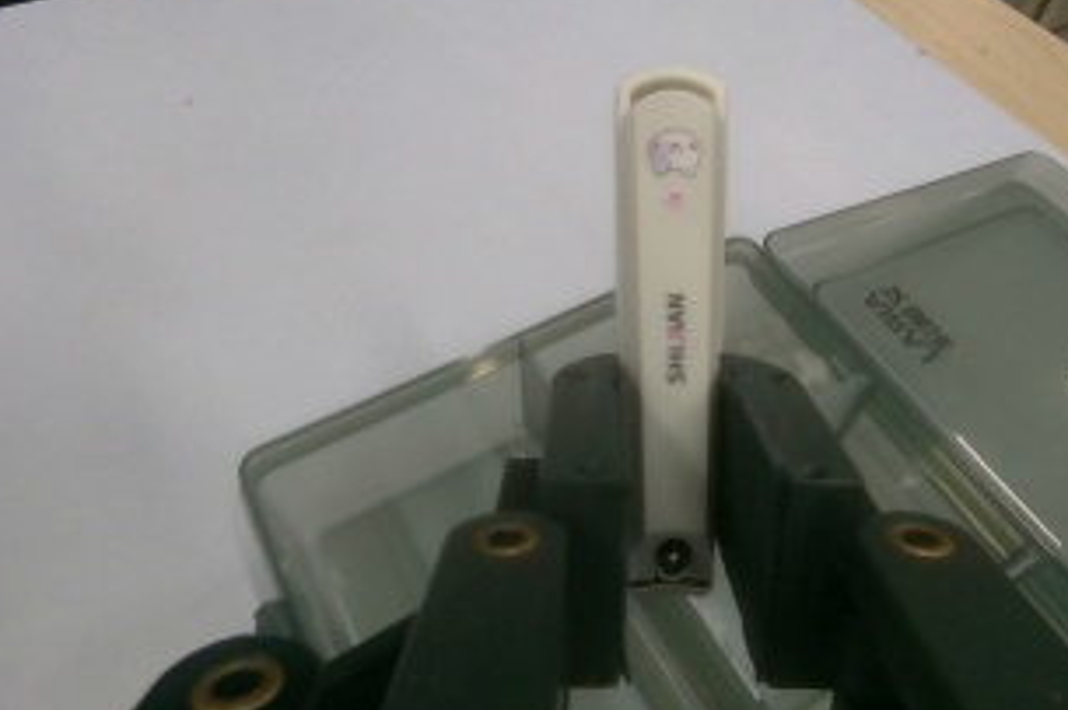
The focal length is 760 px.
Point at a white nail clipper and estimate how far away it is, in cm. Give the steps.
Location: (674, 103)
Endpoints: (670, 71), (670, 585)
Size in pixels = 585 - 71 = 514 px
True size ≈ 6.0 cm
Distance from the camera = focal length · true size / size in pixels = 760 · 6.0 / 514 = 8.9 cm
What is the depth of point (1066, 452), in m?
0.20
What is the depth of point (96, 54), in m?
0.28
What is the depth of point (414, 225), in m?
0.24
